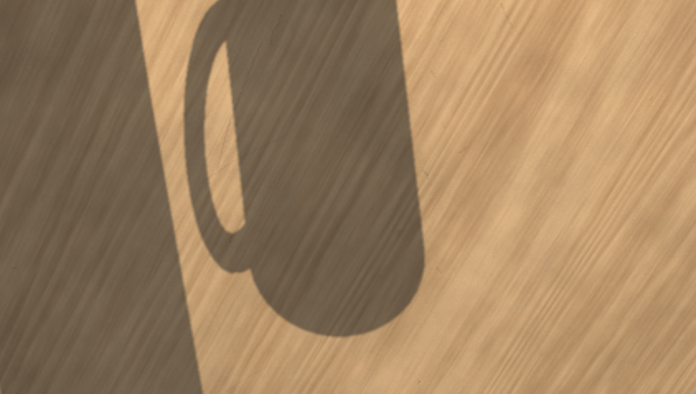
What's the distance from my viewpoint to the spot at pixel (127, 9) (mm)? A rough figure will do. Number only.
454
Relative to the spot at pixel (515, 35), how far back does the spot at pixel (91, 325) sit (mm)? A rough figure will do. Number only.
75
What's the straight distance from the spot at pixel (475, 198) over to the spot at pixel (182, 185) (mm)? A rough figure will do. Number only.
150
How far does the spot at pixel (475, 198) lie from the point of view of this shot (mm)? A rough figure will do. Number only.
468
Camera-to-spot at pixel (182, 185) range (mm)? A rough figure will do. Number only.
482
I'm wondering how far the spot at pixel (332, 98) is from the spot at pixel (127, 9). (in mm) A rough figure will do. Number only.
106
